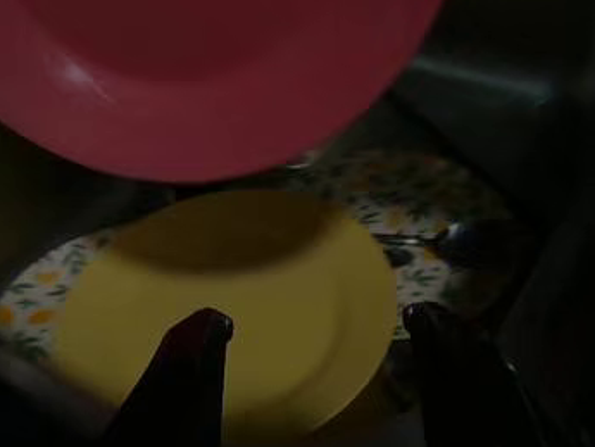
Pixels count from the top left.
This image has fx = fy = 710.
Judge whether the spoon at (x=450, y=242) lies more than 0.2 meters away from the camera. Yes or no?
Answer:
Yes.
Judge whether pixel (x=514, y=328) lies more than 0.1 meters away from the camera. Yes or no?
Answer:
Yes.
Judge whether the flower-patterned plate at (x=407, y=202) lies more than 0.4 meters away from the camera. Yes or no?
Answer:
Yes.
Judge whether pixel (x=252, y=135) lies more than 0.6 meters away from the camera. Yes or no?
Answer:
No.
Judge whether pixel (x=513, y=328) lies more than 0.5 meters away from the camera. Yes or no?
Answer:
No.
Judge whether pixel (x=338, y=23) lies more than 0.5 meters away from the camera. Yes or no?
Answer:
No.
